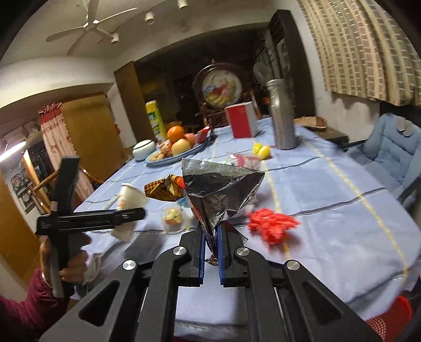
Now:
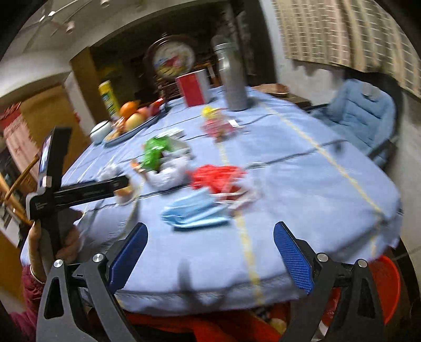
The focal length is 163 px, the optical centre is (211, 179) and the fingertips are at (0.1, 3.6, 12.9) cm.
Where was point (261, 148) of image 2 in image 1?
[310, 194]
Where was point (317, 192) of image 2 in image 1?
[357, 242]
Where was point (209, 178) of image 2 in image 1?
[266, 224]
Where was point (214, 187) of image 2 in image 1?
[270, 234]
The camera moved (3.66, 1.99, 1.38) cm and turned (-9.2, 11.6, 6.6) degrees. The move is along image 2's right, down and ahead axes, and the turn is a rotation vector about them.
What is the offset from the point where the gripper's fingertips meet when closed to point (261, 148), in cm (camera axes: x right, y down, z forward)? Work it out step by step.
Same point in image 1: (310, 194)
Lens distortion: too large to triangulate
Depth by eye: about 26.7 cm
Right of the camera: about 8.6 cm
Down from the camera: about -5.3 cm
Offset = (right, down, depth) - fingertips = (8.6, -5.3, 26.7) - (0.1, 3.6, 12.9) = (8.5, -8.9, 13.8) cm
Would closing now pinch that exact spot? no
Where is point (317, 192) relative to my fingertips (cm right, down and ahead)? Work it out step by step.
Same point in image 1: (357, 242)
Lens distortion: too large to triangulate
Depth by eye: about 16.4 cm
Right of the camera: about 12.6 cm
Down from the camera: about 1.6 cm
Offset = (right, down, depth) - fingertips = (12.6, 1.6, 16.4) - (0.1, 3.6, 12.9) = (12.5, -2.0, 3.5) cm
Would closing now pinch that exact spot? no
